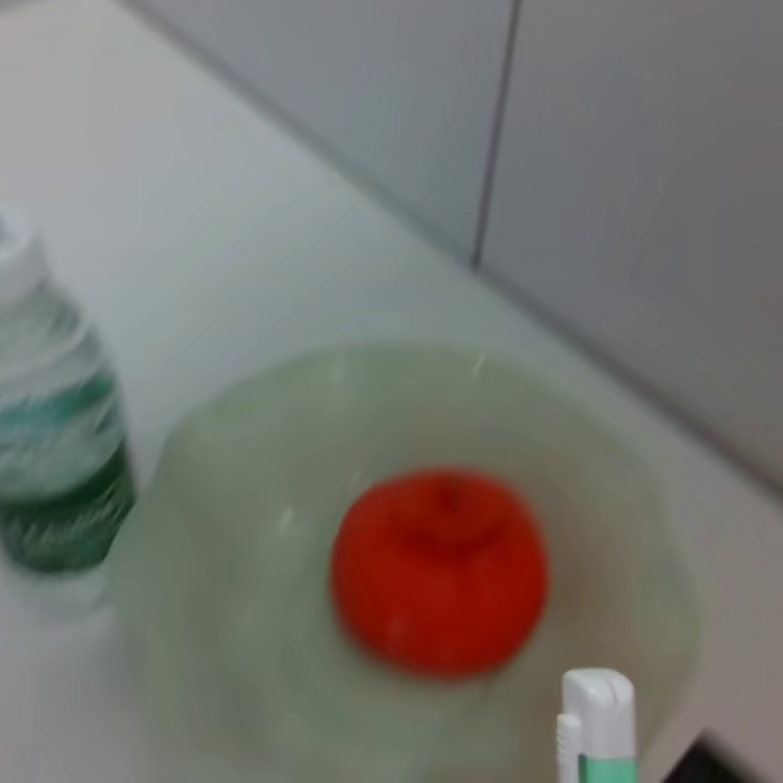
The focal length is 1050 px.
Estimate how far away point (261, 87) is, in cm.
67.7
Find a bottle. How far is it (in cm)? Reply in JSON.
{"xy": [28, 375], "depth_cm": 35.4}
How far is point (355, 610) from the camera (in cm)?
41.3
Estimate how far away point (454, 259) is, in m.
0.593
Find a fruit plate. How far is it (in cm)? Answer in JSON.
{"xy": [259, 691], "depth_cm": 41.6}
